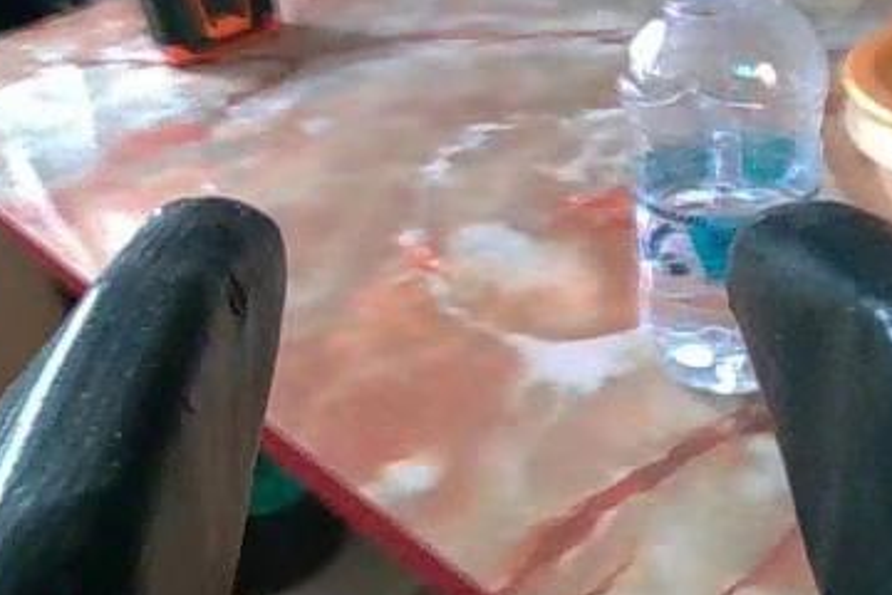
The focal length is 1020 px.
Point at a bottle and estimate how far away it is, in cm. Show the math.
Pixel: (724, 127)
Edges: (633, 147), (821, 147)
Size in the image = 821 - 633 = 188 px
Physical size ≈ 4.8 cm
Depth = focal length * physical size / size in the image = 1020 * 4.8 / 188 = 26.0 cm
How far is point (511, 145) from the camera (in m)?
0.461
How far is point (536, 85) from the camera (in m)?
0.516
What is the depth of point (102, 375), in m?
0.068
